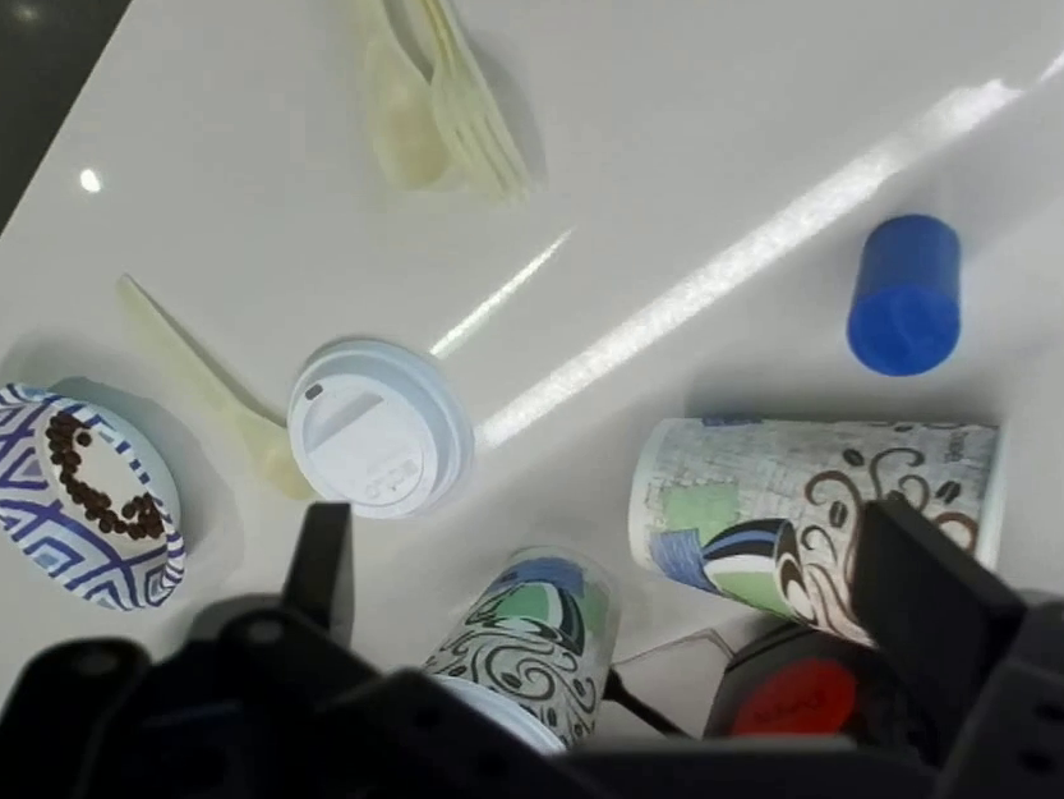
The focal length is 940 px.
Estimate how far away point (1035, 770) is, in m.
0.08
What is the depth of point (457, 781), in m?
0.08
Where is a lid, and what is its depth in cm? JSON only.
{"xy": [380, 425], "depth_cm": 42.6}
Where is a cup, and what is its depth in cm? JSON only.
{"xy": [521, 661], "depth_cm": 36.8}
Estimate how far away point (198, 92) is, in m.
0.40
